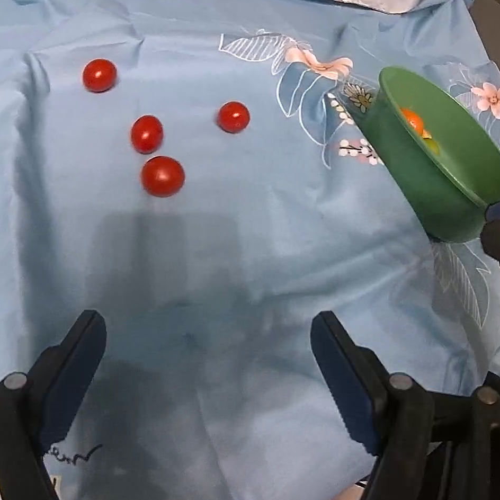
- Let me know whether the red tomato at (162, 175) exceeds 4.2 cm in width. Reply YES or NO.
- NO.
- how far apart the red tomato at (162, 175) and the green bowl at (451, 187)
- About 21.7 cm.
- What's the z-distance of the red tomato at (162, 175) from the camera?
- About 20.8 cm.
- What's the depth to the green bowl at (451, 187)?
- About 20.1 cm.
